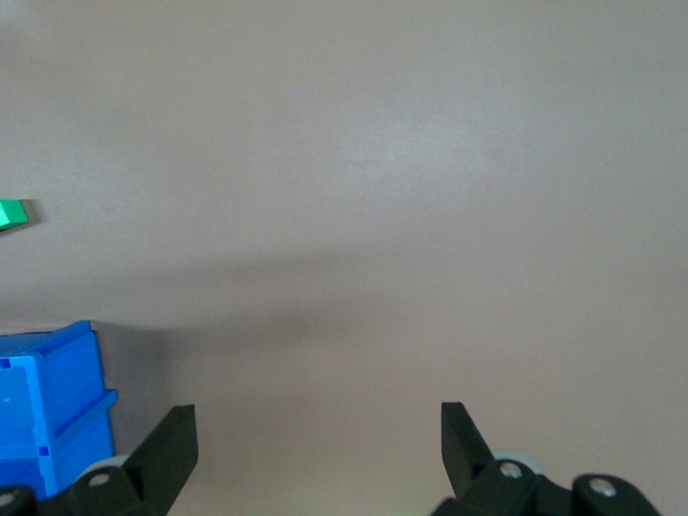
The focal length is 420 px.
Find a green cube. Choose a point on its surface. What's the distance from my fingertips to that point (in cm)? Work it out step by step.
Where the fingertips would meet: at (319, 411), depth ≈ 16.4 cm
Green cube: at (14, 212), depth ≈ 59.9 cm
Forward = object depth - fingertip depth = 59.9 - 16.4 = 43.5 cm
Right of the fingertips ≈ -47.2 cm
Down from the fingertips ≈ -12.9 cm
Distance = sqrt(forward^2 + right^2 + down^2) = sqrt(43.5^2 + (-47.2)^2 + (-12.9)^2) = 65.5 cm
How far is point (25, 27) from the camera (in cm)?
57.9
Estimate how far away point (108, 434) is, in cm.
64.9
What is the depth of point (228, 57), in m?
0.58
